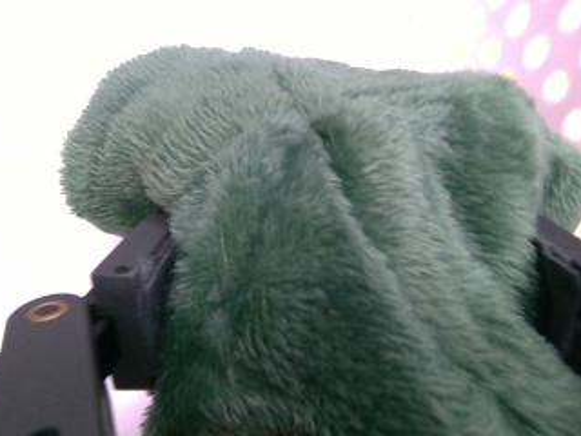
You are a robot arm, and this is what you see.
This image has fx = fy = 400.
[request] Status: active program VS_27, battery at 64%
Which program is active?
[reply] VS_27
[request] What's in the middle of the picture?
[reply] a fluffy green cloth
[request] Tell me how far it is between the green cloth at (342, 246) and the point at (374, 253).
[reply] 0.2 inches
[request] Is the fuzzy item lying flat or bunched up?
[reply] bunched up
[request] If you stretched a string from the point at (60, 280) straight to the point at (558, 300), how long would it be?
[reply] 5.5 inches
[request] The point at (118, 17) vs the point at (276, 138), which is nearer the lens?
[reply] The point at (276, 138)
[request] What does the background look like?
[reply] It is bright white, with a pink area with white dots in the top right corner.
